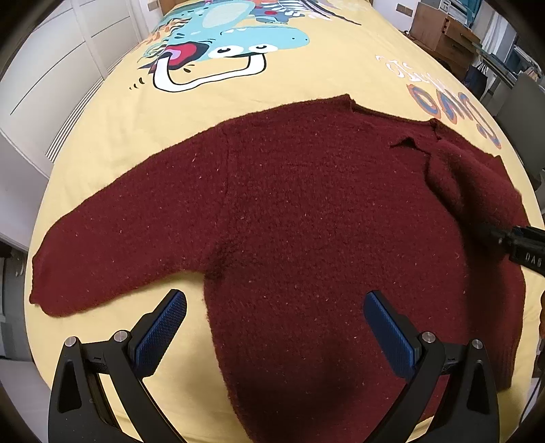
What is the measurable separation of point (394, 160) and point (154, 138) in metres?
0.357

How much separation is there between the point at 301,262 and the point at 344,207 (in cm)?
7.5

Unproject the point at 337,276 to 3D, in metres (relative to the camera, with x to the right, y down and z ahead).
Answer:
(0.059, 0.043, 0.191)

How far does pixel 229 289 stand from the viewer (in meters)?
0.188

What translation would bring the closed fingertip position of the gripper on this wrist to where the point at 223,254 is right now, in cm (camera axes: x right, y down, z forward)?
(-4.8, -1.3, 6.4)

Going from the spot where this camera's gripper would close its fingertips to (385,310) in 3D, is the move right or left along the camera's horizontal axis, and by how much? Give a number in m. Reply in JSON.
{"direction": "right", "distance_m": 0.054}

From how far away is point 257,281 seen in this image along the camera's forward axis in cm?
19.0

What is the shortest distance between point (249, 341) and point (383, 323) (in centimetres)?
12.8

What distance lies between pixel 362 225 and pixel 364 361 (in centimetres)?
13.9

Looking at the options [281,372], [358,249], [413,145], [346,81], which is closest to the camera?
[281,372]

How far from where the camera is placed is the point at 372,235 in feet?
0.668

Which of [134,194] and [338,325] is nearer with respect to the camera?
[338,325]

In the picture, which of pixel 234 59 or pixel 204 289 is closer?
pixel 204 289

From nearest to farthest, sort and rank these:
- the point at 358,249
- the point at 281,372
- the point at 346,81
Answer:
the point at 281,372 < the point at 358,249 < the point at 346,81

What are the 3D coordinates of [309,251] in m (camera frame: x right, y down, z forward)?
(0.033, 0.020, 0.199)

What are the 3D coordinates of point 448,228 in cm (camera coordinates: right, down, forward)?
(22.7, -0.3, 20.6)

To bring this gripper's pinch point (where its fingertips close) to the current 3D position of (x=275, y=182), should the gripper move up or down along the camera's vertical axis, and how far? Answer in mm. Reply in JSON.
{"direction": "up", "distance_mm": 87}

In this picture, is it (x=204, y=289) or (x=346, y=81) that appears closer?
(x=204, y=289)

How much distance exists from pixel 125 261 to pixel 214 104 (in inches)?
10.66

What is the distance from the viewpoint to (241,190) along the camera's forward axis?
219 mm

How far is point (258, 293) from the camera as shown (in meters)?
0.186

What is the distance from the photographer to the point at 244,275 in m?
0.191

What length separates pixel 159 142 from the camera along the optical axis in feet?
0.873

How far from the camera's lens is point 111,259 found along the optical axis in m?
0.196

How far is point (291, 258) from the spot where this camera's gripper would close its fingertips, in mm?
68

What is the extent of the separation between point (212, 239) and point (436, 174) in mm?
303

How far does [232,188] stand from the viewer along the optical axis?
0.220 meters
